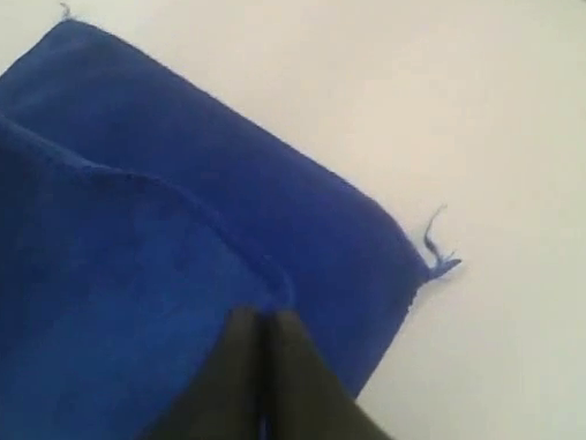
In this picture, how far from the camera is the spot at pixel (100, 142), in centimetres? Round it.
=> 34 cm.
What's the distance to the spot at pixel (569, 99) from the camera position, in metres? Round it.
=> 0.37 m.
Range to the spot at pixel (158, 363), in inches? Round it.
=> 11 in.
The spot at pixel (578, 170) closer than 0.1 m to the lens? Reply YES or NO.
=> NO.
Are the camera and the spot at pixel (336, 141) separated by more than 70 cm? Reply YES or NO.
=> NO.
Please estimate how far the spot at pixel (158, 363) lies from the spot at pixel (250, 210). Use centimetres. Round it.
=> 10 cm.
